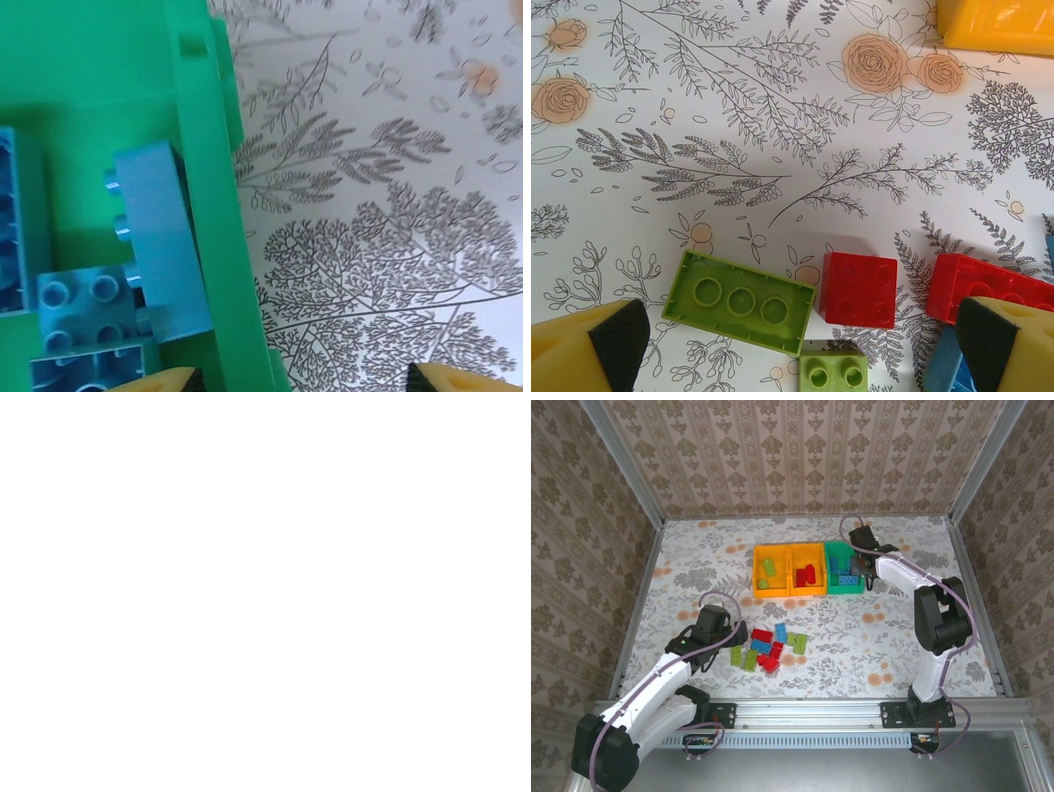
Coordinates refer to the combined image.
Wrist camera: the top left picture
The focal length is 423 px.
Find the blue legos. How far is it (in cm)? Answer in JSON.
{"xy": [87, 300], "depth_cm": 14.0}
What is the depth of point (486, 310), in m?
0.173
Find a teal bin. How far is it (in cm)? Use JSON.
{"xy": [211, 182], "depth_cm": 8.9}
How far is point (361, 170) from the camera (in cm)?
17.6
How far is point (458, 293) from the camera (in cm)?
17.3
